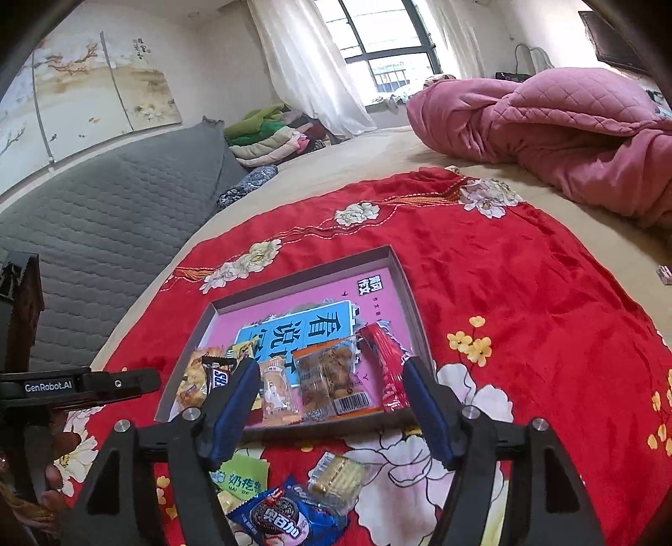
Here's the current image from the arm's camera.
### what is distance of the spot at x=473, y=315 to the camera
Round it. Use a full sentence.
The distance between the lens and the spot at x=473, y=315 is 23 cm.

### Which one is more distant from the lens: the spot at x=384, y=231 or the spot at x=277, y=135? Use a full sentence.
Given the spot at x=384, y=231 and the spot at x=277, y=135, the farther one from the lens is the spot at x=277, y=135.

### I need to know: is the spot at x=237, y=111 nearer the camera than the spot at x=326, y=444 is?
no

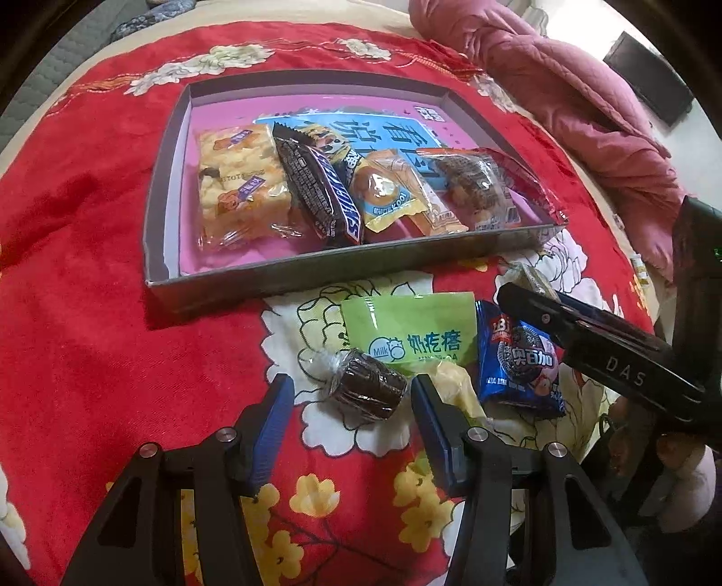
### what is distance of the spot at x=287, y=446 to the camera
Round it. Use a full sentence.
The distance between the lens and the spot at x=287, y=446 is 11 cm.

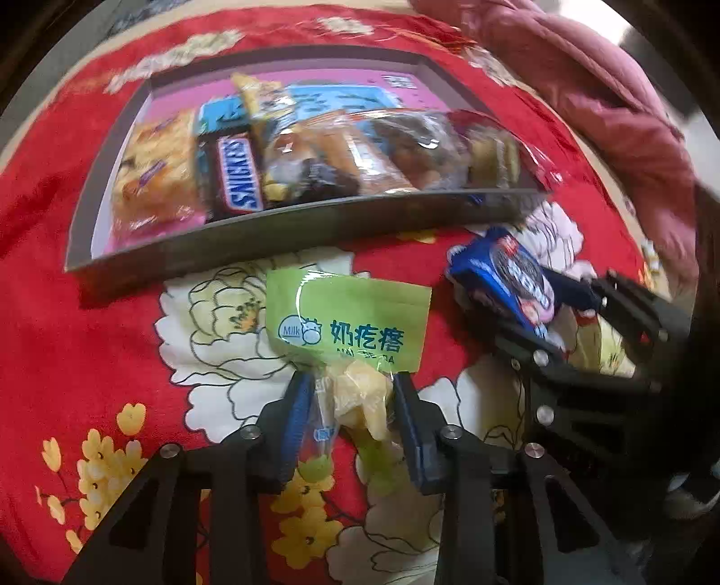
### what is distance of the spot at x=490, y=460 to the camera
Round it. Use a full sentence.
The distance between the lens and the spot at x=490, y=460 is 7 cm.

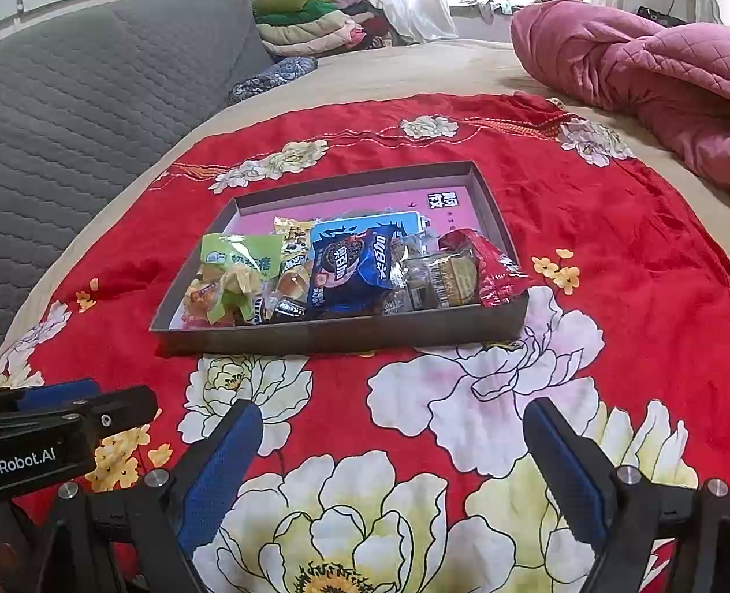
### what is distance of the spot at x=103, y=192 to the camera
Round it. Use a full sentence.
The distance between the lens and the spot at x=103, y=192 is 66 cm.

